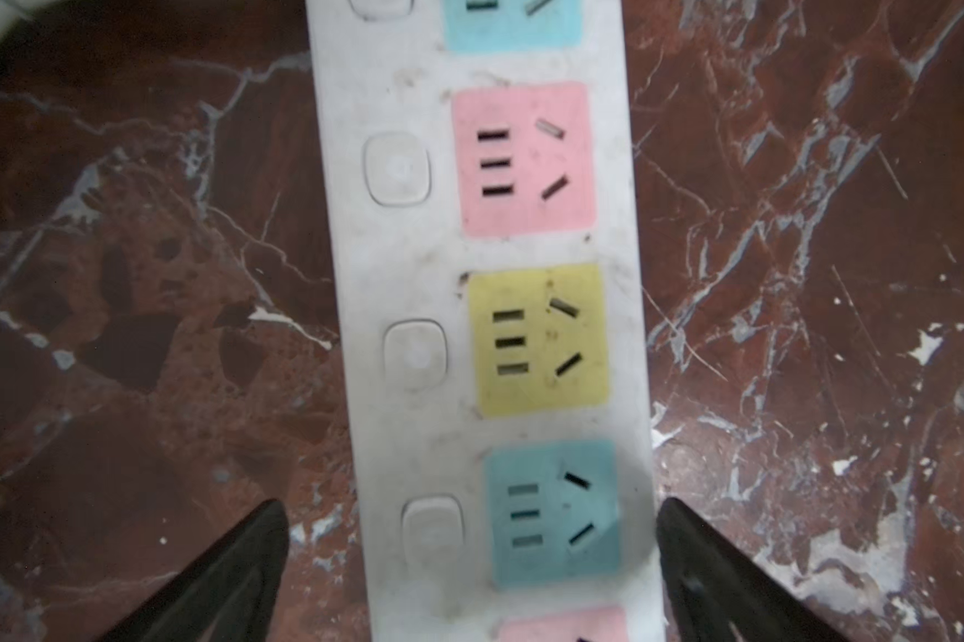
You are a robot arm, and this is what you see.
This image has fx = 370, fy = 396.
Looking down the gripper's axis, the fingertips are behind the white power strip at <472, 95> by 4 centimeters.
